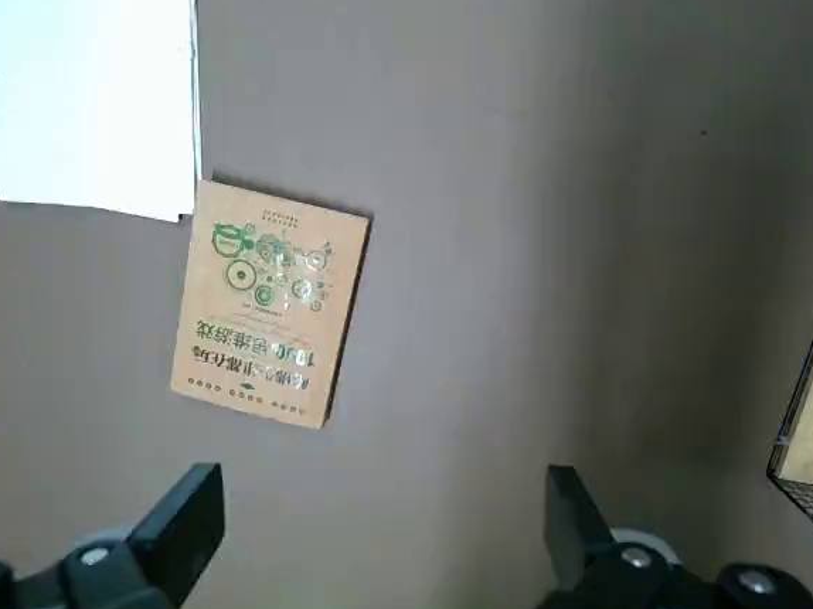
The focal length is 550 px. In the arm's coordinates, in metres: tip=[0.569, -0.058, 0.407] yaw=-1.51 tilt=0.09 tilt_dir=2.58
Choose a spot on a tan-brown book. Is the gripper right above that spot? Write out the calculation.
Tan-brown book: pixel (271, 274)
Going straight down, the gripper lands at: (438, 264)
Offset right in the picture ≈ -0.169 m
Offset up in the picture ≈ -0.008 m
Picture right, in the arm's axes = (cos(yaw), sin(yaw)) = (cos(-1.51), sin(-1.51)) = (0.061, -0.998)
Picture up, in the arm's axes = (-sin(yaw), cos(yaw)) = (0.998, 0.061)
Move = offset right · picture right + offset up · picture up = -0.169 · (0.061, -0.998) + (-0.008) · (0.998, 0.061) = (-0.018, 0.168) m
Target = tip + move = (0.569, -0.058) + (-0.018, 0.168) = (0.551, 0.110) m
Length of the move = √((-0.018)² + 0.168²) = 0.169 m
Lined up (within 0.02 m)? 0.169 ≥ 0.02, so no
